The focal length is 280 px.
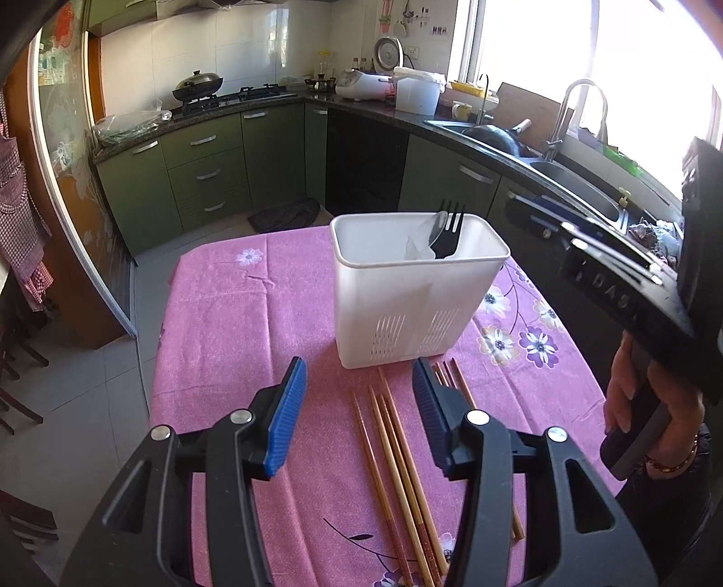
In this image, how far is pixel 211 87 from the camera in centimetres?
109.9

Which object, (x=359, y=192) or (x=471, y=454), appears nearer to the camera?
(x=471, y=454)

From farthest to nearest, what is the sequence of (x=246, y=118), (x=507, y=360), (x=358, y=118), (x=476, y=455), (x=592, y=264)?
1. (x=246, y=118)
2. (x=358, y=118)
3. (x=507, y=360)
4. (x=592, y=264)
5. (x=476, y=455)

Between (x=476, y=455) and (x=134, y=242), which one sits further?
(x=134, y=242)

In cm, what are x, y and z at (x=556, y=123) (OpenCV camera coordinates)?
(77.9, -67.8, 71.9)

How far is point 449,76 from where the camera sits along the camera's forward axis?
1109mm

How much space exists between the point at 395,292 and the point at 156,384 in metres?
0.293

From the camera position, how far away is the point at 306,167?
1.702m

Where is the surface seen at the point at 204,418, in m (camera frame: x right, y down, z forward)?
(-0.164, 0.130, 0.242)

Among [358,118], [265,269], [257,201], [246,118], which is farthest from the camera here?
[257,201]

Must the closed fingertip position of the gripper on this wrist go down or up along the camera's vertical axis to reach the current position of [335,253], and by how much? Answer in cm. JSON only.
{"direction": "up", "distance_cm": 6.5}

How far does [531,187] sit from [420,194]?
0.467 m

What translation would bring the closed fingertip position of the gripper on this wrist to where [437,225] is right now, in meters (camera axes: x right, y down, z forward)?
(0.070, -0.097, 0.102)

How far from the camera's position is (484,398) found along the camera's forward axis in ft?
0.929

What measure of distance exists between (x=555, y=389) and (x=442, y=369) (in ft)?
0.561

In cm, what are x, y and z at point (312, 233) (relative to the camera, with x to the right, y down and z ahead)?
(-7.8, -10.9, 46.7)

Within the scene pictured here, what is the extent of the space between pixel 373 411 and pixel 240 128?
160.4cm

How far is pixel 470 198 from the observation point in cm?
82.4

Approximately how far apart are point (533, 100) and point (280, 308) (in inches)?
53.43

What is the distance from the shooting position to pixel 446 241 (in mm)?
235

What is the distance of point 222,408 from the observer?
0.254 metres

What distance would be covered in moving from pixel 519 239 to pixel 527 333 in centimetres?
50.0

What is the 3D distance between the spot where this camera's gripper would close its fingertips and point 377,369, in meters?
0.181

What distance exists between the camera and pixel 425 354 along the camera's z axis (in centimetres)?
30.8

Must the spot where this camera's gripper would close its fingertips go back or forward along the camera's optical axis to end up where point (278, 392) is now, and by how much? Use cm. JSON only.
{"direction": "back", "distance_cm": 3.5}

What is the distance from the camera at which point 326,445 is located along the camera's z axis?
0.792 ft
